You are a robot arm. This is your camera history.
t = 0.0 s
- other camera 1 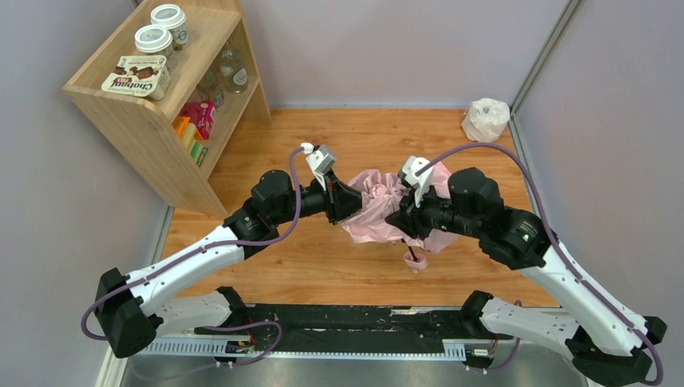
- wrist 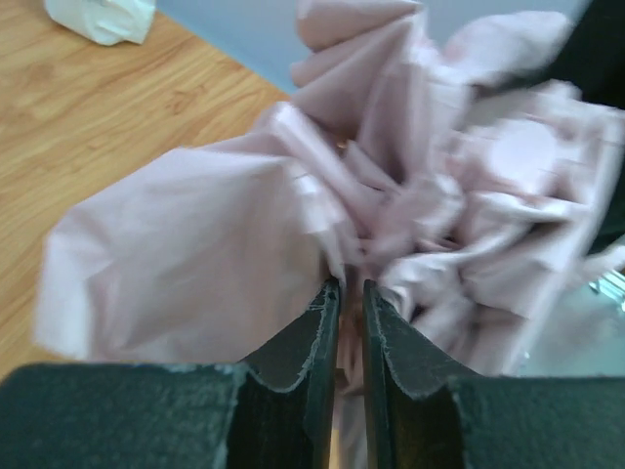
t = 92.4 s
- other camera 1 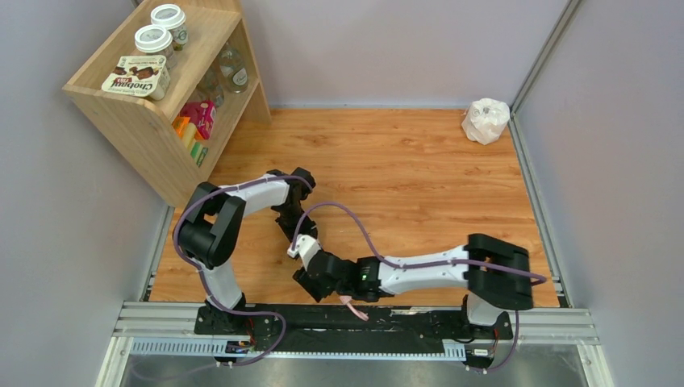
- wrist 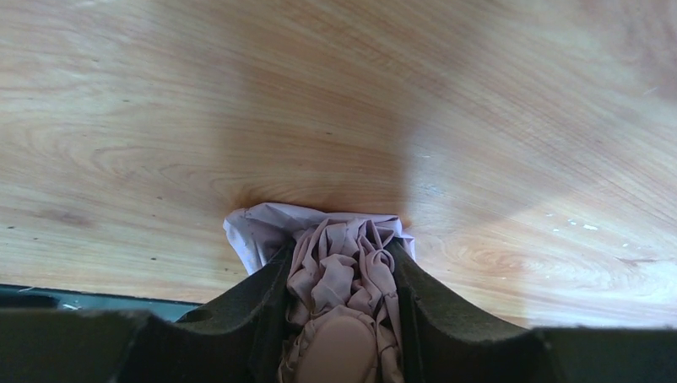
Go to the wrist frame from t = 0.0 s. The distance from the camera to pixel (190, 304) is 6.4 in.
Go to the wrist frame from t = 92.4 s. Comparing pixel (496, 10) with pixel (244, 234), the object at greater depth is pixel (244, 234).
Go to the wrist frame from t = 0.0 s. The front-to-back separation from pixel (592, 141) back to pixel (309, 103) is 2.3 in.
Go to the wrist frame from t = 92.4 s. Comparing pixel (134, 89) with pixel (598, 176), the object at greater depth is pixel (598, 176).
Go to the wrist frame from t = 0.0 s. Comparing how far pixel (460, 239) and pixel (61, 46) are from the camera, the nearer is pixel (460, 239).
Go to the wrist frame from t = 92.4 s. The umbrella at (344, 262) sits 4.3 in from the camera.
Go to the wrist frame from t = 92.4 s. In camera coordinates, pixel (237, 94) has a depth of 3.0 in.
